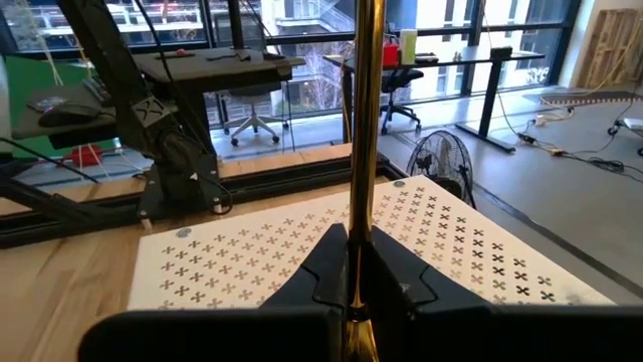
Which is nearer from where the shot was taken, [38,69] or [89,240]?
[89,240]

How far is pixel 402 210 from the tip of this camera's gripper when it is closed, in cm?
13.9

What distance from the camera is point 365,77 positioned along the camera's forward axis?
7.2cm

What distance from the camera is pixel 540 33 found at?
422.0cm

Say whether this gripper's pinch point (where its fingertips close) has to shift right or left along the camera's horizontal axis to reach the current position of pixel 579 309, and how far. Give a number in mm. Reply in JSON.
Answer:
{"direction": "right", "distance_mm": 17}

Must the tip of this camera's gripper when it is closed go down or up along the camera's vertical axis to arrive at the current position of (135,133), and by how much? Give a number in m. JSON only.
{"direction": "up", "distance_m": 0.085}

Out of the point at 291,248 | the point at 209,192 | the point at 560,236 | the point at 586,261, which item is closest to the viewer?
the point at 291,248

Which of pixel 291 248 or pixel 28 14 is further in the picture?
pixel 28 14

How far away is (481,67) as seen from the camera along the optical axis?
13.655 feet

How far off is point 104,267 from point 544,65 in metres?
5.429

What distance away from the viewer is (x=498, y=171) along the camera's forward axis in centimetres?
248.5

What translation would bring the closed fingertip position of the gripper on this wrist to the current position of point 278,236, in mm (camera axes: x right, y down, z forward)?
(-43, 18, 108)

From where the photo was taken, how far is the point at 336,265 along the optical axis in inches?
2.93

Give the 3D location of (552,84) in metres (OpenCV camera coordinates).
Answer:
(3.204, -1.380, 4.618)

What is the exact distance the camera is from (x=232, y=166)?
683mm

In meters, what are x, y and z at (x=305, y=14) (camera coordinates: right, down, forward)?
(-0.233, -1.760, 3.423)

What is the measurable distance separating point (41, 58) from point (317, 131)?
100.92 inches

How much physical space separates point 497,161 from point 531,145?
0.541 m

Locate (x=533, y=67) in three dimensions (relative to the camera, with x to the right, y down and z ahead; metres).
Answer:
(2.789, -1.538, 4.375)

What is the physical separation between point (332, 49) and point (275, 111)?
0.904m

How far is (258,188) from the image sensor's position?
569 mm

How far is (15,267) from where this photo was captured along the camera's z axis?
42.7cm

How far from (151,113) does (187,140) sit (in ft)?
0.198

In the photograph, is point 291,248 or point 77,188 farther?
point 77,188

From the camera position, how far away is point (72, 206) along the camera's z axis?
479mm

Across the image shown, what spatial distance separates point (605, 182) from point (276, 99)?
2.966 m

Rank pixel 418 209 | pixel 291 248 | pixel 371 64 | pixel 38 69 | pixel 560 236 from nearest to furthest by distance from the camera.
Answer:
pixel 371 64
pixel 291 248
pixel 418 209
pixel 560 236
pixel 38 69
